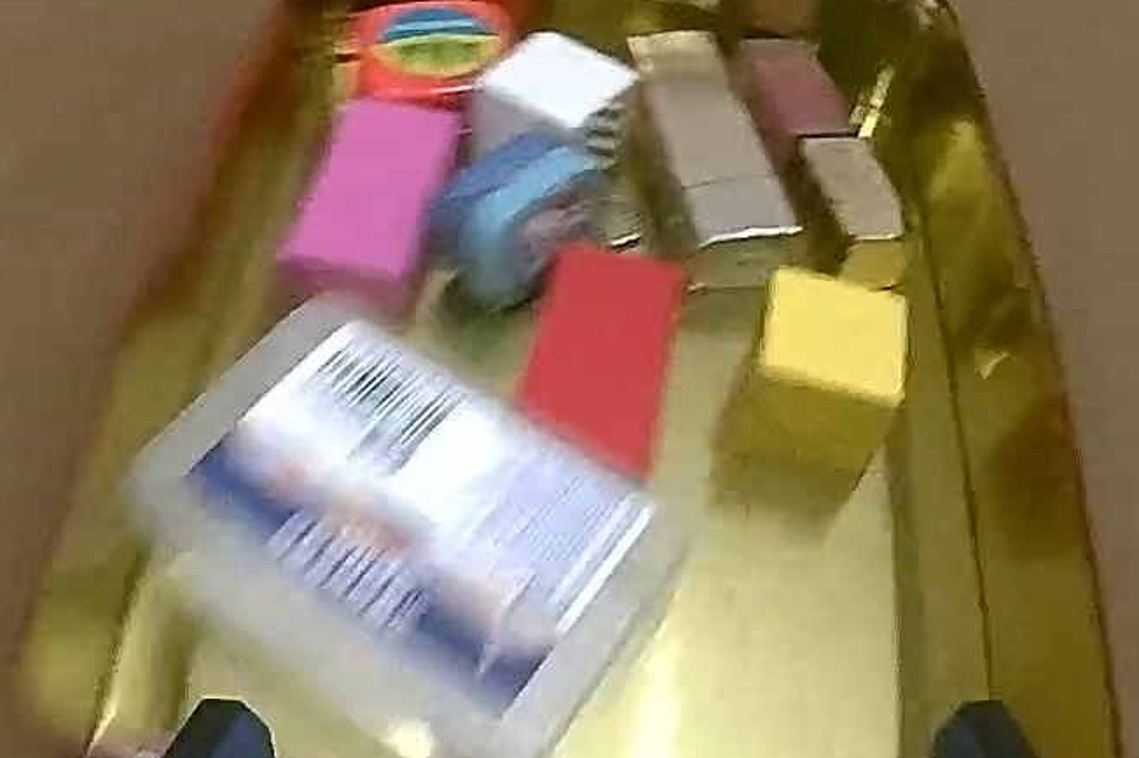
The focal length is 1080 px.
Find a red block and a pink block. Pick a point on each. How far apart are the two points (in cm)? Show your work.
Red block: at (596, 371), depth ≈ 23.9 cm
Pink block: at (353, 245), depth ≈ 24.8 cm
Gap across the image ≈ 6.6 cm
Depth gap = 24.8 - 23.9 = 0.9 cm
Straight-line distance = sqrt(gap across the image^2 + depth gap^2) = sqrt(6.6^2 + 0.9^2) = 6.7 cm
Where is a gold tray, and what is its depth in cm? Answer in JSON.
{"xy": [809, 654], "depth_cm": 22.6}
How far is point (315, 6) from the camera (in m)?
0.278
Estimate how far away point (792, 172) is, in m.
0.287
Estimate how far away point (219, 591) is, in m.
0.174
